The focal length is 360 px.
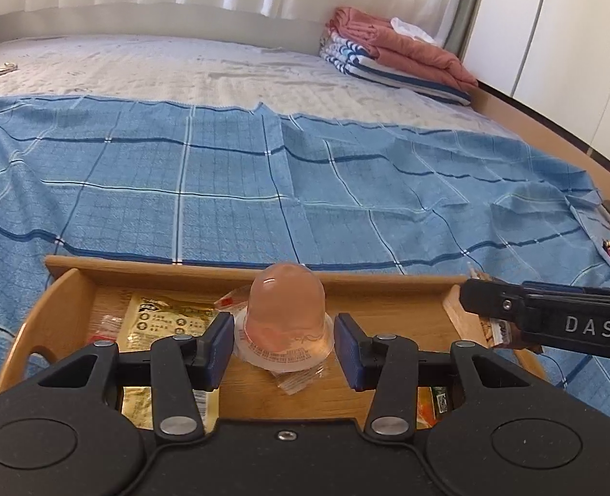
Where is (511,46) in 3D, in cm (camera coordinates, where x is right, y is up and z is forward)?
(81.6, 76.7, 107.1)

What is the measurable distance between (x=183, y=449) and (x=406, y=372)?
5.4cm

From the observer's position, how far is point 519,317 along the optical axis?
0.436ft

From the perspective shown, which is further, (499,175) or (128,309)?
(499,175)

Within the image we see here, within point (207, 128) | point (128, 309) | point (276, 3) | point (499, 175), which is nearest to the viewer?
point (128, 309)

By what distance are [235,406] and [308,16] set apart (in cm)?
154.2

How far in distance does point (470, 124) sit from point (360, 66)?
42.5cm

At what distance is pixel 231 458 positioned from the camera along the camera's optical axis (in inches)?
2.09

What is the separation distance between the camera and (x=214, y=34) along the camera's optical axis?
124.7 cm

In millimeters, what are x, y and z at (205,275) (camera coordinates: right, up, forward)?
(-72, -20, 253)

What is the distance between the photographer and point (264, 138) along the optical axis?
0.49 m

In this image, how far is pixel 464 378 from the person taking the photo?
0.08 m

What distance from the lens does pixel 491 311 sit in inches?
6.26

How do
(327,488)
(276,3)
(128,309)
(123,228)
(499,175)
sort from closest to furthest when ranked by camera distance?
1. (327,488)
2. (128,309)
3. (123,228)
4. (499,175)
5. (276,3)

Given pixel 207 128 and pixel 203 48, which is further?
pixel 203 48

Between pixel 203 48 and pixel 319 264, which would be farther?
pixel 203 48

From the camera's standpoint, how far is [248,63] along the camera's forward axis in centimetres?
99.5

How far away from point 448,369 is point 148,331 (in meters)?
0.18

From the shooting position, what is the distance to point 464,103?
1291 mm

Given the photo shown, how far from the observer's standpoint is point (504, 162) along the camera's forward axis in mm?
754

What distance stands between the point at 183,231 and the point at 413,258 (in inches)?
9.46

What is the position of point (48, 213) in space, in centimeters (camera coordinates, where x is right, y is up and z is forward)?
(-23.7, 3.0, 27.2)

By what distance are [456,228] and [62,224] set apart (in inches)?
17.62
